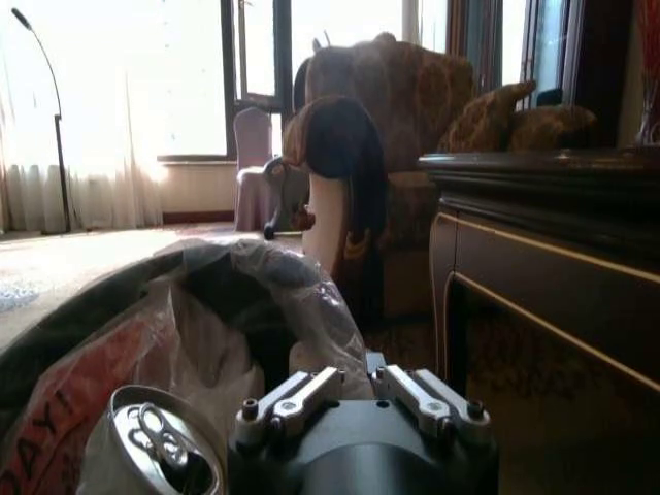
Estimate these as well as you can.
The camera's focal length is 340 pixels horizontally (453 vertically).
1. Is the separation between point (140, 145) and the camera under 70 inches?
No
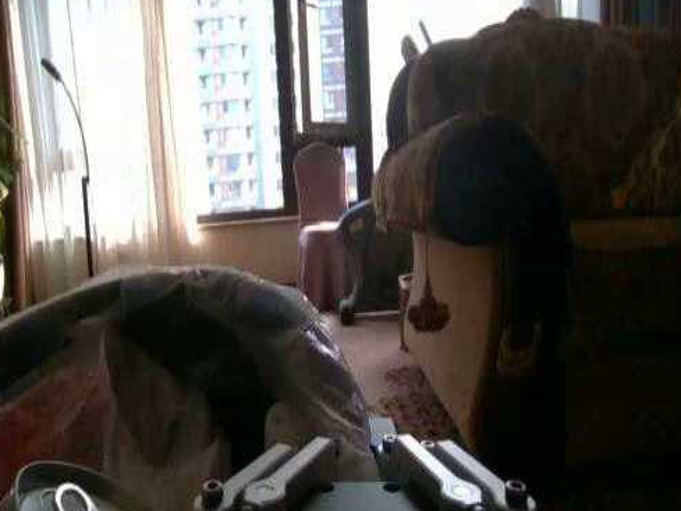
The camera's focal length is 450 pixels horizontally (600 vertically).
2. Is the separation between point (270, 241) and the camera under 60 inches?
No
